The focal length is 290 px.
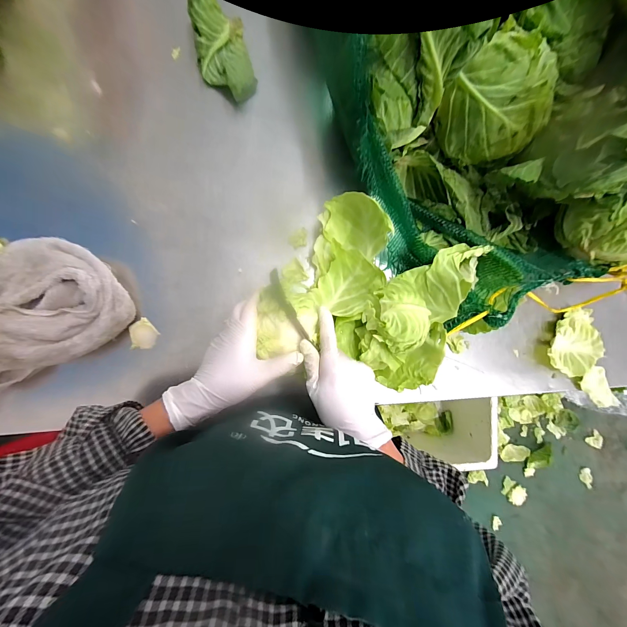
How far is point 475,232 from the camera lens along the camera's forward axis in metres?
0.44

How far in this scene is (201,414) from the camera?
0.932ft

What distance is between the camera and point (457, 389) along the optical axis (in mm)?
461

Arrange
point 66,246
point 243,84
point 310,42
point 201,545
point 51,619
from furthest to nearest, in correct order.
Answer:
point 310,42 > point 243,84 > point 66,246 > point 201,545 > point 51,619

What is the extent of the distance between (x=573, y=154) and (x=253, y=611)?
0.53 m

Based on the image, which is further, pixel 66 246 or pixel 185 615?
pixel 66 246

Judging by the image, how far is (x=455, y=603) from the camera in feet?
0.56

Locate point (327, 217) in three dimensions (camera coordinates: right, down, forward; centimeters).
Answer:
(2.1, -14.4, 42.6)

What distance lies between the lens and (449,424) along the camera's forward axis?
1.21 metres

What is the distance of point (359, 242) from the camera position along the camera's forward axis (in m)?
0.45

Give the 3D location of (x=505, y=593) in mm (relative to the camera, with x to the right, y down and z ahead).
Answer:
(169, 246, 252)

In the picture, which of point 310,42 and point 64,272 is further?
point 310,42

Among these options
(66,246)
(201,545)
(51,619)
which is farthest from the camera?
(66,246)

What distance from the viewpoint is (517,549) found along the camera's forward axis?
4.237 feet

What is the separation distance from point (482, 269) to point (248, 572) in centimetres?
47.7

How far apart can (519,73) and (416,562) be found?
509 mm

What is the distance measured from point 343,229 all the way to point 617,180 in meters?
0.34

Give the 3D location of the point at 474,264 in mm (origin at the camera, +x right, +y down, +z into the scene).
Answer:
(249, -76, 444)

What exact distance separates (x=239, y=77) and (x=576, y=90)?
1.518ft

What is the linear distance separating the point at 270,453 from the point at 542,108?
1.691 feet

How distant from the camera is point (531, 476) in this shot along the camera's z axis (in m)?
1.29

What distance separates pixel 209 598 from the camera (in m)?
0.14
